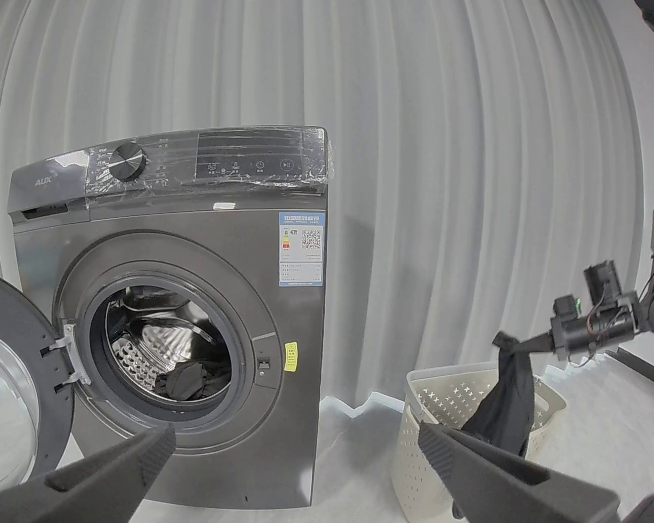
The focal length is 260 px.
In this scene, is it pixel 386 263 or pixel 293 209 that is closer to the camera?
pixel 293 209

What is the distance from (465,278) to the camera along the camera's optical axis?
911mm

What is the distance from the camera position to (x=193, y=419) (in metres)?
0.404

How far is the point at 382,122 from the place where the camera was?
75.9 centimetres

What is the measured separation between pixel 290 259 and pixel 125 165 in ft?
0.926

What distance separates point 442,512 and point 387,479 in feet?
0.707

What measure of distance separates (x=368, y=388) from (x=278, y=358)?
68.5 cm

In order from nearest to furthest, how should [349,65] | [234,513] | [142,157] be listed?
[142,157] → [234,513] → [349,65]

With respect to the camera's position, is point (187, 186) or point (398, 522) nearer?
point (187, 186)

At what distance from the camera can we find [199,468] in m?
0.408

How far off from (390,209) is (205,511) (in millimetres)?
1032

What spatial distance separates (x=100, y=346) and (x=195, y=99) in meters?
0.782

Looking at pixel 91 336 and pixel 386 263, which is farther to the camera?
pixel 386 263

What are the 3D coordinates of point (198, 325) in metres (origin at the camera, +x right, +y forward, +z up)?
(-0.350, 0.642, -0.172)

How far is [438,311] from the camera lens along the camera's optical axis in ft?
2.984

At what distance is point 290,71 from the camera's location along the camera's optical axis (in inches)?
28.75

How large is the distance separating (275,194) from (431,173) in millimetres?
653

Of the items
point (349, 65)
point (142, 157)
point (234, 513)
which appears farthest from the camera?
point (349, 65)

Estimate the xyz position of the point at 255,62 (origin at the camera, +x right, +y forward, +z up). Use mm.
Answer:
(-203, 709, 642)

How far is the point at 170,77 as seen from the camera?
2.200 feet

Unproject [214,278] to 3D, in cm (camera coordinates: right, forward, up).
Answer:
(-17.0, 37.3, -2.3)

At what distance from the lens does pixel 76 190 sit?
0.293 m

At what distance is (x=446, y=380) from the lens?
0.624 m
